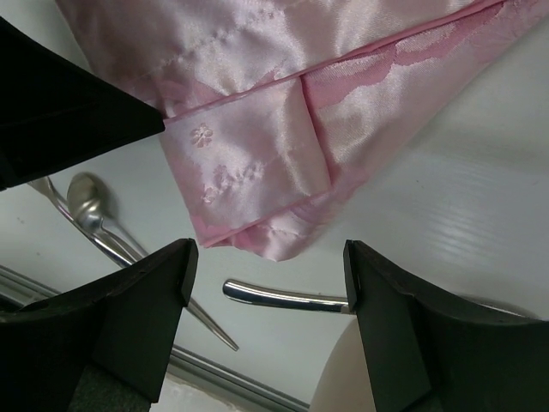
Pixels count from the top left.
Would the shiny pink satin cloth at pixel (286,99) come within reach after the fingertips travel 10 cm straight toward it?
yes
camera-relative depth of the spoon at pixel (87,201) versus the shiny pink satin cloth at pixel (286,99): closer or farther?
farther
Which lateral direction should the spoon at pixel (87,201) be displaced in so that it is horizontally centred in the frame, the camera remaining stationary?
right
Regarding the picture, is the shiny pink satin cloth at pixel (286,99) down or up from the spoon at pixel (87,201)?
up
